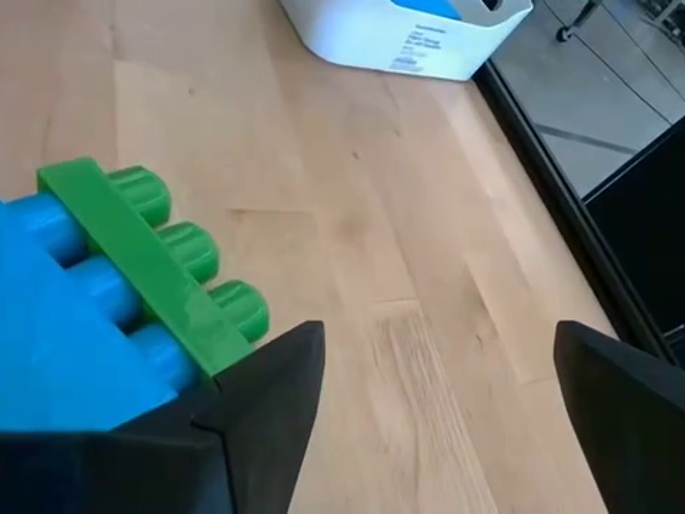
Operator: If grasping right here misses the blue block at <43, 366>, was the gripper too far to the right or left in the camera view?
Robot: right
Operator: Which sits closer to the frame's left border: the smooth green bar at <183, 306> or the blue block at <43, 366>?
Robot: the blue block
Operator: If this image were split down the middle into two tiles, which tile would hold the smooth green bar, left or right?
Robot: left
